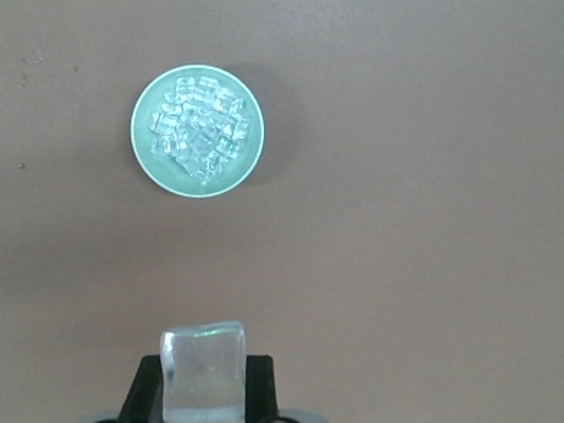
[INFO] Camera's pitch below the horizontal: 74 deg
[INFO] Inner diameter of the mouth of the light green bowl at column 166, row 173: 4.8 inches
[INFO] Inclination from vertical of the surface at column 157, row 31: 90 deg
